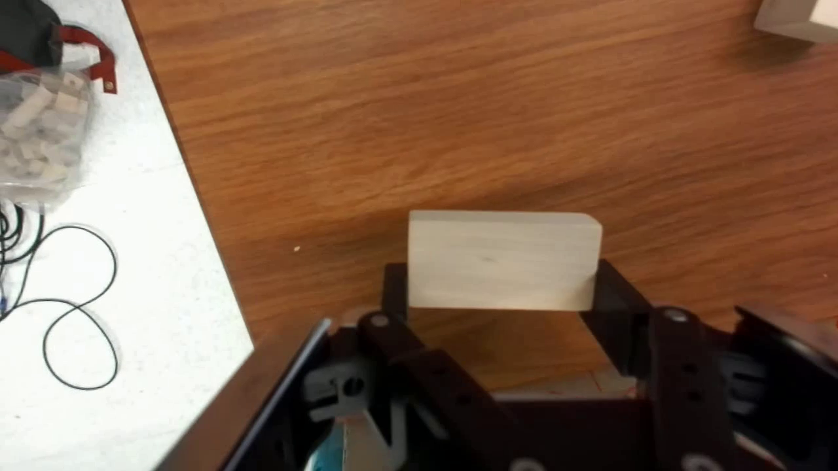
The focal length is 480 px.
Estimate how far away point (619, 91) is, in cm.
19.5
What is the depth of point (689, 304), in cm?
22.4
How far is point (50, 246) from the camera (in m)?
0.97
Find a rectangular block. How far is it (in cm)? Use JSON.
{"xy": [493, 259], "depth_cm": 15.5}
